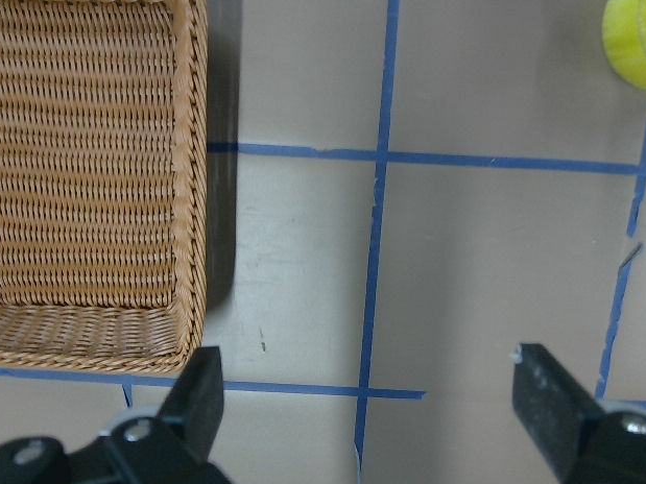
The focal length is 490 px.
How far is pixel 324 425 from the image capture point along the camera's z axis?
1.655 ft

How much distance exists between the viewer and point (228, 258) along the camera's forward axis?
46.7 cm

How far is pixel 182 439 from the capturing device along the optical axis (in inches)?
4.26

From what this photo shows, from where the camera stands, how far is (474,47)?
42.0 cm

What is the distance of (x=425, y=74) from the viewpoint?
0.426 metres

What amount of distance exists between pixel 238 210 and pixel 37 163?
18.3 cm

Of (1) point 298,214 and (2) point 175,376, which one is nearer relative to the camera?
(1) point 298,214

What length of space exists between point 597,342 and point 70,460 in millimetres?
499

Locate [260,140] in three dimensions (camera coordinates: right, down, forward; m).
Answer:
(-0.056, -0.092, 0.442)

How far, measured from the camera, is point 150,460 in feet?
0.295

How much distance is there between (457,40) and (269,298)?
290mm

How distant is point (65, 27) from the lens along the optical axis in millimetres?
416

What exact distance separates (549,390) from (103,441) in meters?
0.102

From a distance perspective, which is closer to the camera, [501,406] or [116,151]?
[116,151]

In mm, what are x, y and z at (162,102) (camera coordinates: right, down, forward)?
(-141, -122, 430)

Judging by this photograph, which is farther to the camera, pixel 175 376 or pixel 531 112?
pixel 175 376

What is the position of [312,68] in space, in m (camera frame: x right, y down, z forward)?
(-0.009, -0.152, 0.427)

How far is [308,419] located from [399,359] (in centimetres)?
11.4

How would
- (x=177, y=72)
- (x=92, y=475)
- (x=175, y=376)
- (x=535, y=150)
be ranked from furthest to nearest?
(x=175, y=376), (x=535, y=150), (x=177, y=72), (x=92, y=475)

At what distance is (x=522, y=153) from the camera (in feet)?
1.438

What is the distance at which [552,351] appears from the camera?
0.480 meters

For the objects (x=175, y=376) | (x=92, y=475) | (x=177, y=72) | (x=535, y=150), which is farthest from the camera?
(x=175, y=376)

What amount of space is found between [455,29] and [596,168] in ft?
0.588
